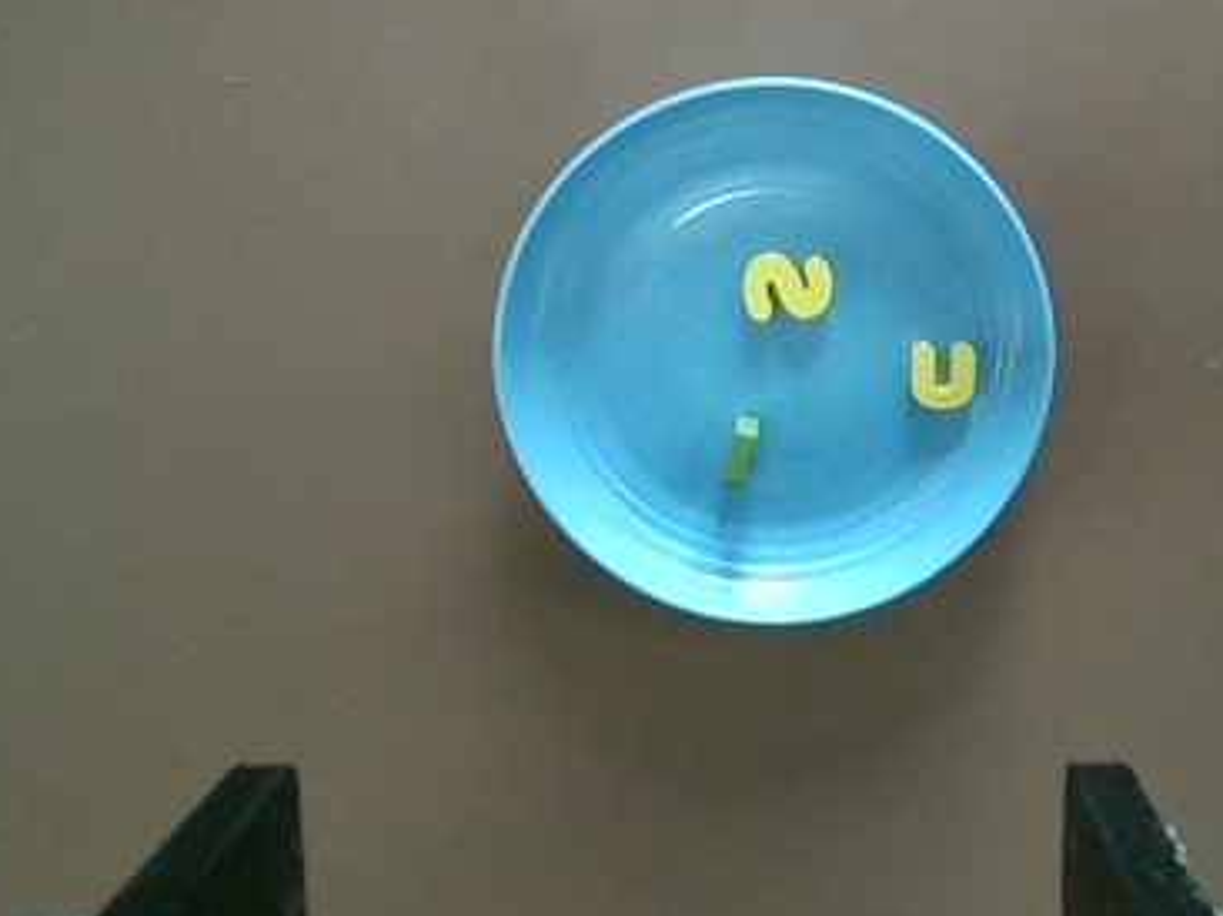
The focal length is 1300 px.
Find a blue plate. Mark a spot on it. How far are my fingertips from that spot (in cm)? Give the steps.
Where the fingertips would meet: pixel (687, 792), depth ~ 16.4 cm
Blue plate: pixel (636, 352), depth ~ 47.4 cm
Ahead = object depth - fingertip depth = 47.4 - 16.4 = 31.0 cm
Right of the fingertips ~ -3.8 cm
Down from the fingertips ~ -4.4 cm
Total distance = sqrt(ahead**2 + right**2 + down**2) = sqrt(31.0**2 + (-3.8)**2 + (-4.4)**2) = 31.5 cm
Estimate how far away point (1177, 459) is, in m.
0.488
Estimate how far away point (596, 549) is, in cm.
46.6
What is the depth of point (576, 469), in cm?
47.0
